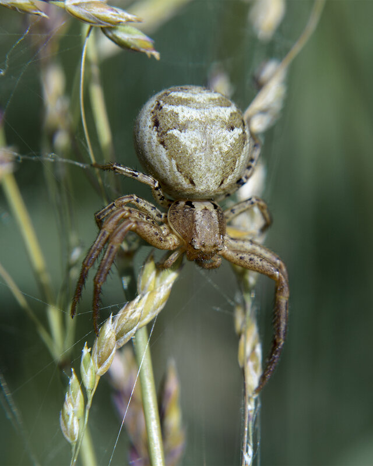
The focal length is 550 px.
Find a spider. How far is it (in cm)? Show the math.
Location: (194, 186)
Edge pixels: (169, 90), (257, 391)
Size in pixels = sqrt((257 - 169)^2 + (391 - 90)^2) = 314 px
True size ≈ 1.7 cm
Distance from the camera = focal length * true size / size in pixels = 550 * 1.7 / 314 = 3.0 cm
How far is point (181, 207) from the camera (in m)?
0.031
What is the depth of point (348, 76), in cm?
4.0
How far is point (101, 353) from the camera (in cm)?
2.2
